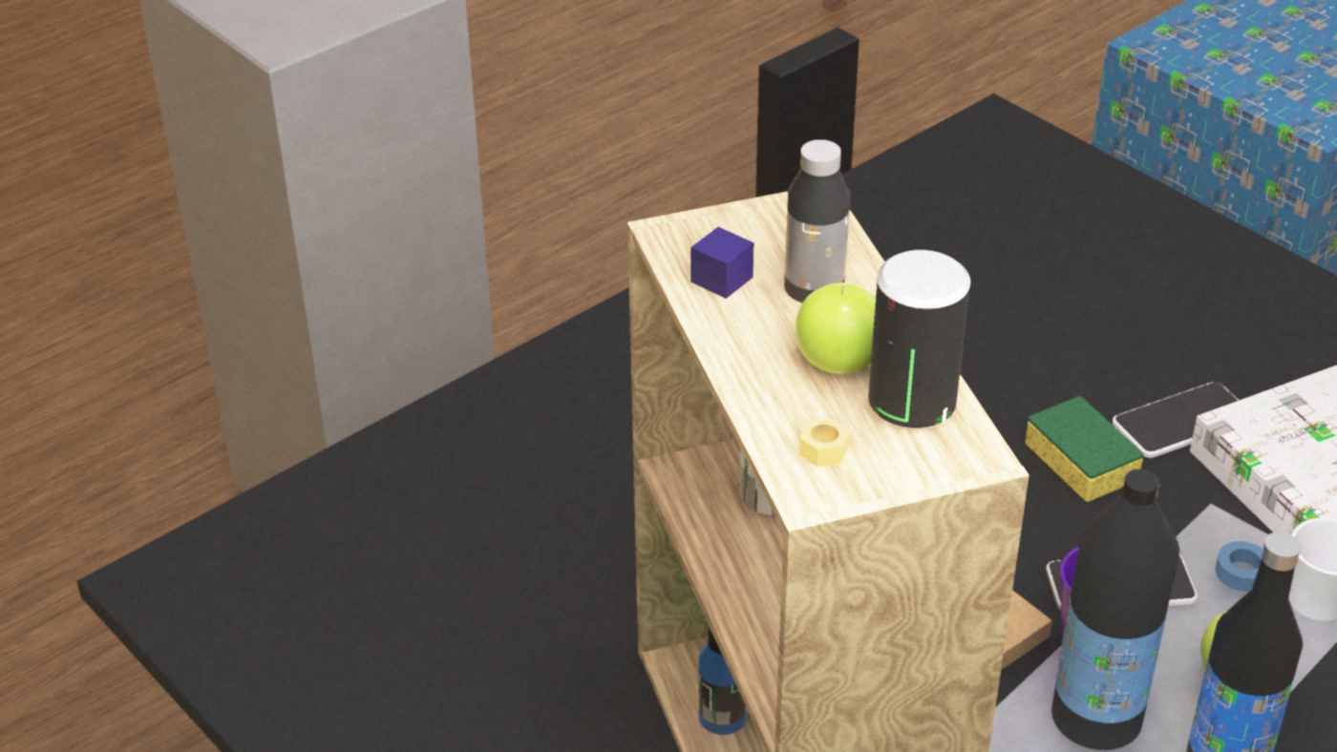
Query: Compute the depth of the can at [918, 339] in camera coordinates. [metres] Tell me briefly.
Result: 1.45 metres or so.
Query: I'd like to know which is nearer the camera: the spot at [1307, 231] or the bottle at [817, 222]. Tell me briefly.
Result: the bottle at [817, 222]
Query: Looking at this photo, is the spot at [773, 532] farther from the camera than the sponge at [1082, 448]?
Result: No
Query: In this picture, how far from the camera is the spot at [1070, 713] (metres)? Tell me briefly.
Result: The depth is 1.95 metres.
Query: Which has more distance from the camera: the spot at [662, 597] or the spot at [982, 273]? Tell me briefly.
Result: The spot at [982, 273], by depth.
